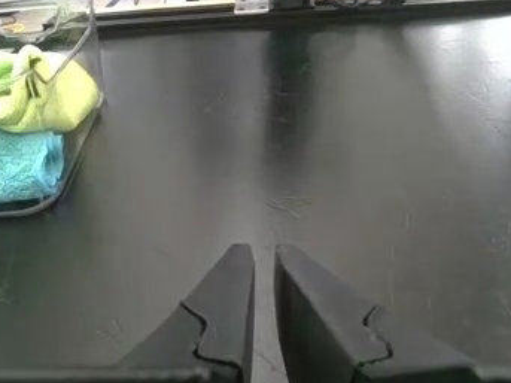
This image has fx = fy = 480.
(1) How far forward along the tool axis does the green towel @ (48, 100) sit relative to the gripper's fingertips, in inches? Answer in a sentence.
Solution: Looking down the gripper's axis, the fingertips are behind the green towel @ (48, 100) by 11.6 inches.
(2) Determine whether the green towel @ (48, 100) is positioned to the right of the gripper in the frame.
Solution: No.
